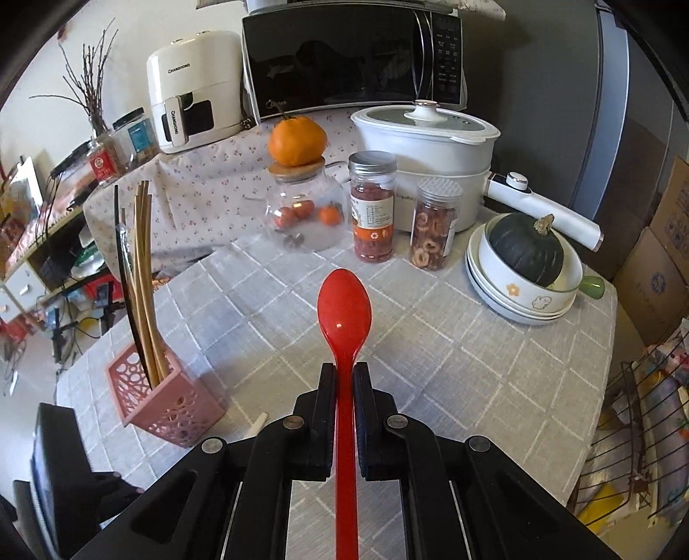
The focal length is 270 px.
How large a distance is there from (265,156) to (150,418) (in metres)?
0.545

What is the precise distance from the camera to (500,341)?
277mm

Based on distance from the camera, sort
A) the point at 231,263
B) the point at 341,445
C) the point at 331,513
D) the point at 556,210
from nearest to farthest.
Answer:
the point at 341,445, the point at 331,513, the point at 556,210, the point at 231,263

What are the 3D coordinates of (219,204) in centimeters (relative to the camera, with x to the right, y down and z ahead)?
(-30.9, -23.9, 56.5)

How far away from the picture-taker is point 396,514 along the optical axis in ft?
0.578

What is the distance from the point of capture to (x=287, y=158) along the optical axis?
1.014 feet

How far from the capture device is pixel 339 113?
47.1 cm

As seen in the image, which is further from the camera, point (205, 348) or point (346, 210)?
point (346, 210)

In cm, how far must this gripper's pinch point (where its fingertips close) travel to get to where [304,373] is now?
15.8

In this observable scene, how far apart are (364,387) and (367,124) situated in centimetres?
33.7

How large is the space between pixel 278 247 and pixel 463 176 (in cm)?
30.0

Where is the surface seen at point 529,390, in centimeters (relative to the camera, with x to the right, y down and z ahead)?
(20.3, 9.8, 23.3)

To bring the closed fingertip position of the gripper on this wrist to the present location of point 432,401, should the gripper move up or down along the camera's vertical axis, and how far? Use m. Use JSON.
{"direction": "down", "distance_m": 0.062}

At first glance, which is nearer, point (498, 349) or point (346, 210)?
point (498, 349)

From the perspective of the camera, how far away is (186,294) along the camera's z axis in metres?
0.364

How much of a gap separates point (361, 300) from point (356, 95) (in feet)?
1.698

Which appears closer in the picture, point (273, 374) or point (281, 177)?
point (273, 374)

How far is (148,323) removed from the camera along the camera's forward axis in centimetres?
17.5

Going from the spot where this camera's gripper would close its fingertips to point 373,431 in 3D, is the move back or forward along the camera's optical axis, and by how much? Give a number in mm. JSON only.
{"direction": "back", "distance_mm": 52}

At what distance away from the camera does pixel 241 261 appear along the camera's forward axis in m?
0.401

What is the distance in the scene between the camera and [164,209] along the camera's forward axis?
52.2 centimetres

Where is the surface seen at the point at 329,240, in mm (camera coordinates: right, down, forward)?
(-27, -99, 415)

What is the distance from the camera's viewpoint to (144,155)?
440mm

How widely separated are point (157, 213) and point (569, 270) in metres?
0.830

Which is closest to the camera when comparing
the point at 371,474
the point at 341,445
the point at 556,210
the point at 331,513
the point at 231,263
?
the point at 371,474

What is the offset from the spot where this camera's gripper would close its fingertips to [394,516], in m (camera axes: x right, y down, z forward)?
(0.041, 0.152, 0.046)

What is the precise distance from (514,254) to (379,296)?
173 millimetres
